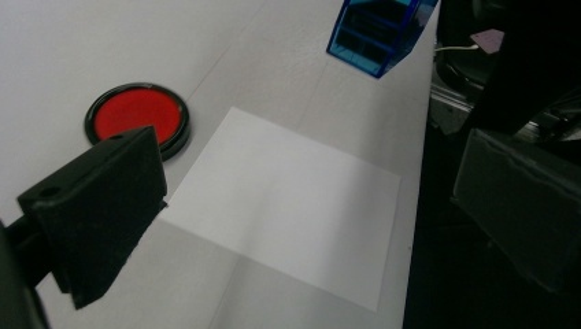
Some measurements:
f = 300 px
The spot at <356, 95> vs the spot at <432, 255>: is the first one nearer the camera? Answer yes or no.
No
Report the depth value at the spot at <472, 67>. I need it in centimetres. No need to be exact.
72cm
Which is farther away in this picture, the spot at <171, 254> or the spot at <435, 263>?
The spot at <435, 263>
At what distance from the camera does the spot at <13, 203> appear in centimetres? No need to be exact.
18cm
